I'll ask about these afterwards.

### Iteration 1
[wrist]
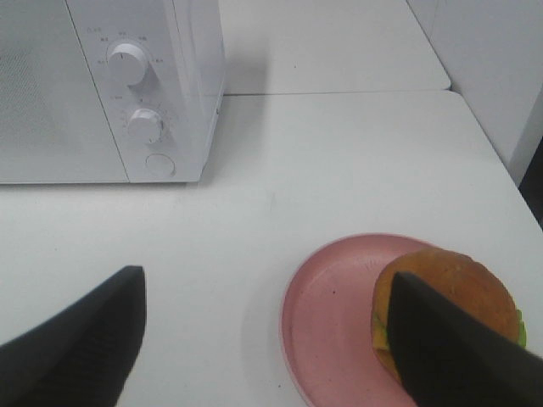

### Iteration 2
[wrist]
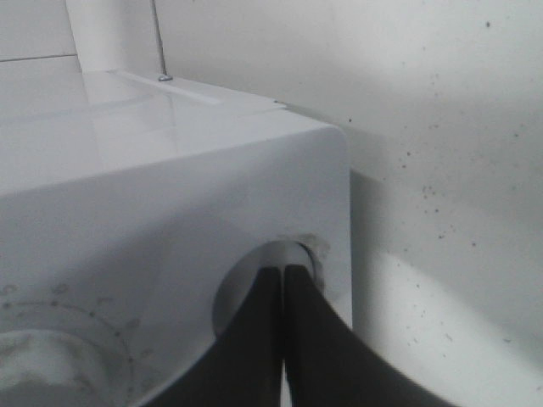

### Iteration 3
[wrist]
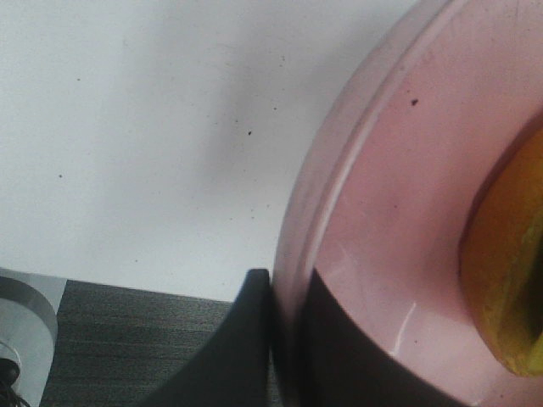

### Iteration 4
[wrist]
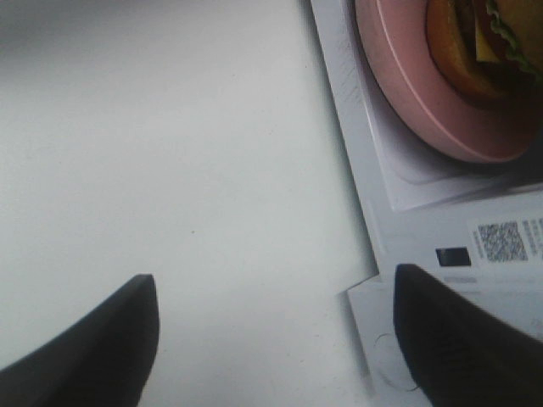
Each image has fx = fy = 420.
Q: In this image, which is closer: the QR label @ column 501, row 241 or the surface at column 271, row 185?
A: The QR label @ column 501, row 241.
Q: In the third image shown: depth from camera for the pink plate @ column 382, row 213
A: Approximately 13.1 cm.
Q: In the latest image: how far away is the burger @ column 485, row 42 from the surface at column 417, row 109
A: Approximately 8.3 cm.
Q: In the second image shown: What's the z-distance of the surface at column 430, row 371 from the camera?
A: Approximately 12.8 cm.
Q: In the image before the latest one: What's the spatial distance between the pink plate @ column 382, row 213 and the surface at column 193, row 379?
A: Approximately 8.2 cm.
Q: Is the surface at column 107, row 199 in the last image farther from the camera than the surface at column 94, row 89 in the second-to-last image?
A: Yep.
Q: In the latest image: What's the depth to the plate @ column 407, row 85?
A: Approximately 26.2 cm.
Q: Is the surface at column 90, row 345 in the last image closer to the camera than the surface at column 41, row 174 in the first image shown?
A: Yep.
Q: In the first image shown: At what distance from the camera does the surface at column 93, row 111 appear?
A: Approximately 48.2 cm.
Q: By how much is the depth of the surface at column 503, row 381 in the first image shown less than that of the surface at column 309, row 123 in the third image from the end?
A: 3.8 cm.
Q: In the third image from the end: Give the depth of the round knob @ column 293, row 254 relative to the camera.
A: Approximately 11.7 cm.
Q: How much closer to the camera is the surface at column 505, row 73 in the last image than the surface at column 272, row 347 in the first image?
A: 7.0 cm.
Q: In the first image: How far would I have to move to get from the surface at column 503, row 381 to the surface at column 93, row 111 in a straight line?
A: Approximately 48.6 cm.
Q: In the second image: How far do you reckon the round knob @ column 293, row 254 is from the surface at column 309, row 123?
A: Approximately 3.6 cm.
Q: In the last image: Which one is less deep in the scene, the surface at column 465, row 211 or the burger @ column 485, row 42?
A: The surface at column 465, row 211.
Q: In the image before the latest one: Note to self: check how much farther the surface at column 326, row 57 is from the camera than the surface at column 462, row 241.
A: Approximately 7.0 cm.
